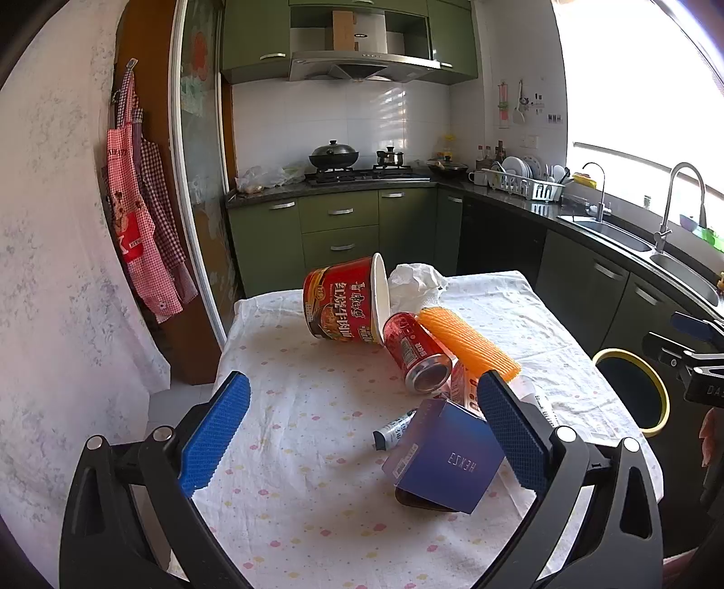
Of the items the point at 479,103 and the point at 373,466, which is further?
the point at 479,103

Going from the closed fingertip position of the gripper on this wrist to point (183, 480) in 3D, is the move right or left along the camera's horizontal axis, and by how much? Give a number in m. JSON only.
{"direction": "left", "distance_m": 0.049}

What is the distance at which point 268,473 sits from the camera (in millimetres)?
241

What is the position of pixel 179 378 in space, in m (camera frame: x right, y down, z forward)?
(-0.918, 0.406, 1.165)

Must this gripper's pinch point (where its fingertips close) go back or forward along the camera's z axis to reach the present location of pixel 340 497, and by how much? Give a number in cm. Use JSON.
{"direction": "forward", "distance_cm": 9.1}

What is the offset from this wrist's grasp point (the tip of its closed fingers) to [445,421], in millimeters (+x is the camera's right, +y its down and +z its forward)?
(63, 55, 54)

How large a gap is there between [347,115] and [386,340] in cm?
189.7

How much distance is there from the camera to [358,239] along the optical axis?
1638 mm

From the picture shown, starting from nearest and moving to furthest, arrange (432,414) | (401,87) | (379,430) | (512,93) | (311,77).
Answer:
1. (432,414)
2. (379,430)
3. (512,93)
4. (311,77)
5. (401,87)

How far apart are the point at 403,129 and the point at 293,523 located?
225.0 cm

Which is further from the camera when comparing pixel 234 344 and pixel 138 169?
pixel 138 169

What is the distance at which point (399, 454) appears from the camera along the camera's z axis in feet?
0.651

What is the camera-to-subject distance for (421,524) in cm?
19.0

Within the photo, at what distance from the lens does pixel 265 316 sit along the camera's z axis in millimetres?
476

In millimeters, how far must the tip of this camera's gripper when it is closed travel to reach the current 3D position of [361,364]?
263

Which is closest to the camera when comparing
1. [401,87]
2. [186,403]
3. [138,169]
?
[138,169]

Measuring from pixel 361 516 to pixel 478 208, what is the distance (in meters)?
1.391

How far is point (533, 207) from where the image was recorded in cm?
102.4

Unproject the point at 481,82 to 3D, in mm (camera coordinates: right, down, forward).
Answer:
(873, -1543, 1397)

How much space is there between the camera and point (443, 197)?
1.554 metres

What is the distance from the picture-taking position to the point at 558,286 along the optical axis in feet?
2.869

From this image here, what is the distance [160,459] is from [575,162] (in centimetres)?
184.2

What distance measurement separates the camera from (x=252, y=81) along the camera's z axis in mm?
1396

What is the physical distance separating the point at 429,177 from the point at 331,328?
1621 mm

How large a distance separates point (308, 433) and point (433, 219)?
163.1 cm

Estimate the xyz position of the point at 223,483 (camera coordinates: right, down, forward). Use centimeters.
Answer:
(-14.5, 19.6, 22.3)

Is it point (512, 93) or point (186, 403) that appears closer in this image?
point (186, 403)
